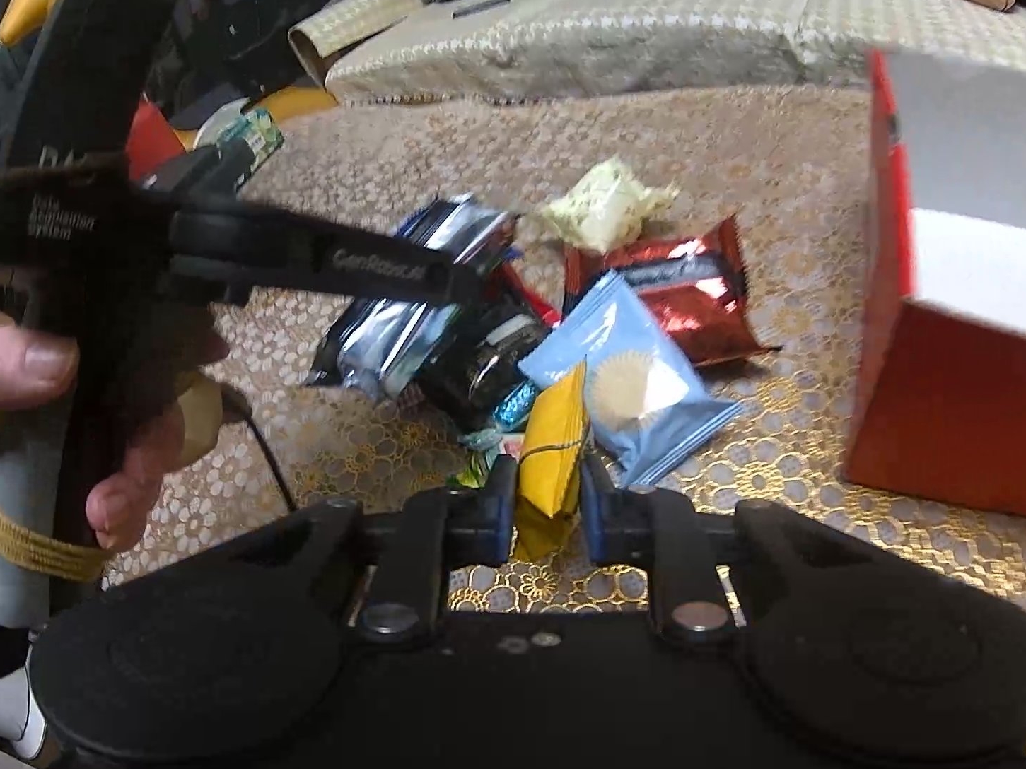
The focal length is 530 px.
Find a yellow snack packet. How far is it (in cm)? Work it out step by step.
Location: (556, 435)
Opposite edges: (520, 455), (577, 464)
Apparent span = √((577 − 520)² + (464 − 455)²) = 58 px
True span ≈ 1.5 cm
Distance from the camera = focal length × true span ÷ apparent span = 530 × 1.5 ÷ 58 = 13.7 cm
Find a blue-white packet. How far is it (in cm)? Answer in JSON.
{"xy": [655, 412], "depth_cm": 20.6}
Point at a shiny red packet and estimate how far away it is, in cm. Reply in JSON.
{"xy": [690, 281], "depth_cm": 22.9}
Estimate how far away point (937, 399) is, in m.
0.127
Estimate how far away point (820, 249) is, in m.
0.276
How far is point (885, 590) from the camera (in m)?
0.055
